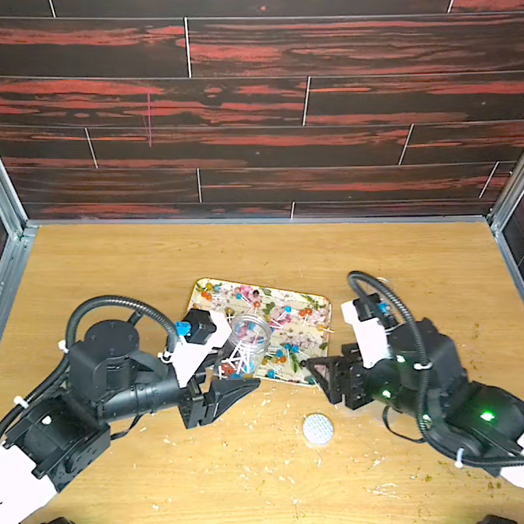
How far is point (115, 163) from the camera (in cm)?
110.2
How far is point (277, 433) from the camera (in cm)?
89.9
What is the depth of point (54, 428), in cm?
51.3
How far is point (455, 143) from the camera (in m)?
1.077
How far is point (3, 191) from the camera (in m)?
1.147
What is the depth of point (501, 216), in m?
1.222
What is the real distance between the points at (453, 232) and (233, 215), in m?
0.534
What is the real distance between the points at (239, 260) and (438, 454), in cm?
67.8
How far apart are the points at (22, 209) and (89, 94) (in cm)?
40.3
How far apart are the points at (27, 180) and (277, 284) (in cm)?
61.9
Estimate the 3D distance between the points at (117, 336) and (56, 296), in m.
0.633
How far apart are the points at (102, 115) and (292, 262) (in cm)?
51.2
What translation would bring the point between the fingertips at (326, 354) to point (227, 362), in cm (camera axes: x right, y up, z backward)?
-14.9, 0.9, 12.0
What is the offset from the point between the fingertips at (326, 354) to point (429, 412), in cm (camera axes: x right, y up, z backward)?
7.9, -3.2, 19.7
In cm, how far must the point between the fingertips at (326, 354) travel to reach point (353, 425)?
22.6
